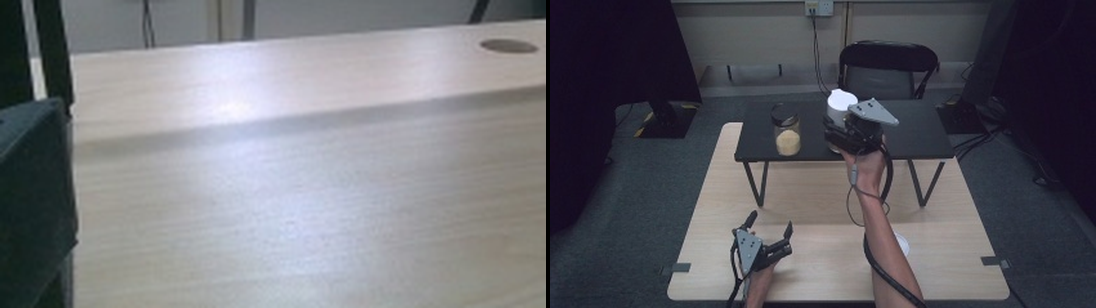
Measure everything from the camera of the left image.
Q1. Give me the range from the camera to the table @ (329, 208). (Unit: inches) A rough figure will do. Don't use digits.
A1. Eleven inches

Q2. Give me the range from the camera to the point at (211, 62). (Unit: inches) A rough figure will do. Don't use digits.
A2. Nineteen inches

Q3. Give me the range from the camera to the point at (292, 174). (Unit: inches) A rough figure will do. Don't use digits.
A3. Twelve inches

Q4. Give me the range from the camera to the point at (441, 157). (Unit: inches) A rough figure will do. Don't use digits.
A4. Twelve inches

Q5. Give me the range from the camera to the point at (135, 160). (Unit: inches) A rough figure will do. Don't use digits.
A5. Thirteen inches

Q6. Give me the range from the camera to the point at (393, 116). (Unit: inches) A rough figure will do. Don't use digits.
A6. Fifteen inches

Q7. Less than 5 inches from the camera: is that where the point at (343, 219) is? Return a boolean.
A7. False

